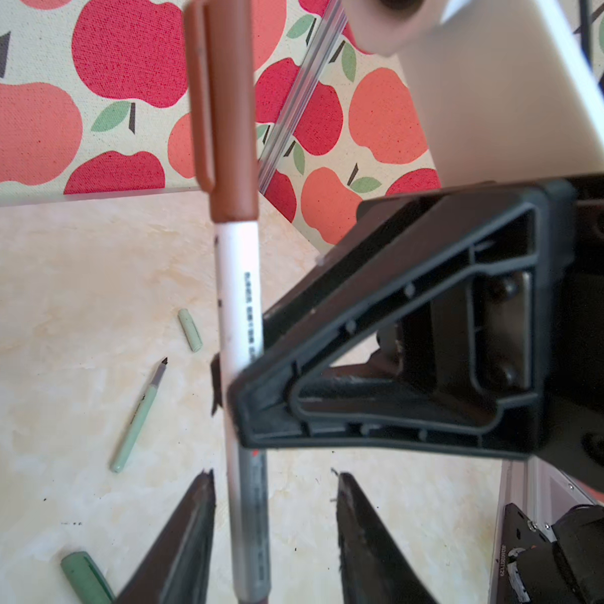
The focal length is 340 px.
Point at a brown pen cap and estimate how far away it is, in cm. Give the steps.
Pixel: (216, 19)
Endpoints: (191, 112), (254, 109)
Size in the image = √((254 − 191)² + (112 − 109)²) = 63 px
Actual size ≈ 1.2 cm
Depth = focal length × actual size ÷ size in the image = 340 × 1.2 ÷ 63 = 6.5 cm
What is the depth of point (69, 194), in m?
0.53
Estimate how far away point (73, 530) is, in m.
0.26
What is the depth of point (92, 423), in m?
0.31
